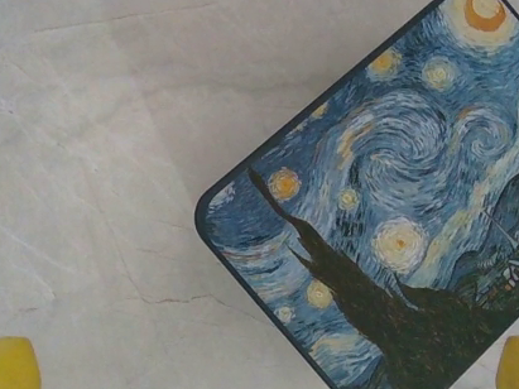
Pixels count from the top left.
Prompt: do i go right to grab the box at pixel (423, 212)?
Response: yep

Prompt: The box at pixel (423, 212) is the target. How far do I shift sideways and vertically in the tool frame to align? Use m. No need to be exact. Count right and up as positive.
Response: (0.07, -0.03)

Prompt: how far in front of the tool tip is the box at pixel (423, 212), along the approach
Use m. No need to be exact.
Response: 0.11

